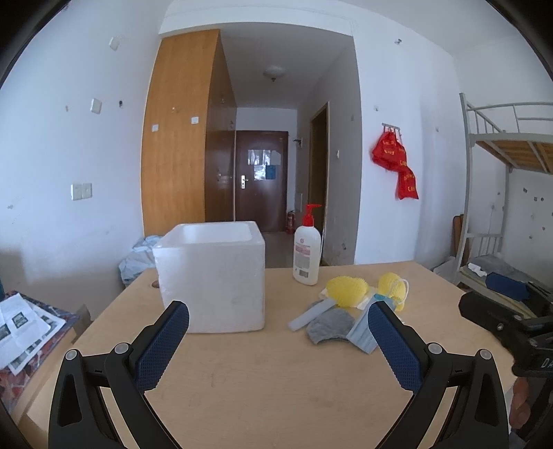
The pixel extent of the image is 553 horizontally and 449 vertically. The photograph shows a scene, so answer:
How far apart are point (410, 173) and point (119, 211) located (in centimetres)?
233.7

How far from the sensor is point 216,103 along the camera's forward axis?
5.553 ft

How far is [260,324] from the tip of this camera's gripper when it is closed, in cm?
24.3

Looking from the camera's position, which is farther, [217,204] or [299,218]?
[299,218]

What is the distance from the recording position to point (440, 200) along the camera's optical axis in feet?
5.660

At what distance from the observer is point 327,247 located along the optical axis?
241.9 centimetres

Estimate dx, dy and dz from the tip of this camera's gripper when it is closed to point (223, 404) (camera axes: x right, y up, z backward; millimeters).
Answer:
(-66, -164, -65)

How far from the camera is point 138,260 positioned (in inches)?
48.24

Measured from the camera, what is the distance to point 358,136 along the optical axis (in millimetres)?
1548

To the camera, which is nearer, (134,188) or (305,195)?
(134,188)

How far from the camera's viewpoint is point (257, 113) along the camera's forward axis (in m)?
3.642

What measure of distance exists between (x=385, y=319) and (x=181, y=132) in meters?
1.817

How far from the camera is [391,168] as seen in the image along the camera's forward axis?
152.8 centimetres

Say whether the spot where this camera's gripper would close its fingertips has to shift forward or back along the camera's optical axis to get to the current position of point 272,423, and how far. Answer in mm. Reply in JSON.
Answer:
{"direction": "forward", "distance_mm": 44}

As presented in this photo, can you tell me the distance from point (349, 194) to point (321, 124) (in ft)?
4.487

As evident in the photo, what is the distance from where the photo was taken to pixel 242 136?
12.266 feet

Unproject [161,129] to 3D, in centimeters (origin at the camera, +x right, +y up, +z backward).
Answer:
(-96.0, 92.1, -139.0)

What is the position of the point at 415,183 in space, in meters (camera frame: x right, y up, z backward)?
(1.221, 0.511, -1.554)

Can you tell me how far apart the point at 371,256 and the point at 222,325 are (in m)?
1.733

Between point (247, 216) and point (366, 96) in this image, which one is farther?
point (247, 216)

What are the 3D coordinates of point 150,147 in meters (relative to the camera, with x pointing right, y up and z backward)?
(-1.061, 0.777, -1.419)

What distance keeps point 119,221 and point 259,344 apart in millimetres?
1438

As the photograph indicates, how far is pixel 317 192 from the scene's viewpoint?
3.010 meters

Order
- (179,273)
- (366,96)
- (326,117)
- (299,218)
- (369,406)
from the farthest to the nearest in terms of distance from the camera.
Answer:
(299,218) > (326,117) > (366,96) > (179,273) > (369,406)

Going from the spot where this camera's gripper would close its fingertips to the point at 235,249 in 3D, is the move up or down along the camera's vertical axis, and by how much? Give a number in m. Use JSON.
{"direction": "up", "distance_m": 0.023}

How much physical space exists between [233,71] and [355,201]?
7.546ft

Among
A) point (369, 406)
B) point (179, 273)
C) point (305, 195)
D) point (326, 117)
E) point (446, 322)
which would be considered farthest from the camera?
point (305, 195)
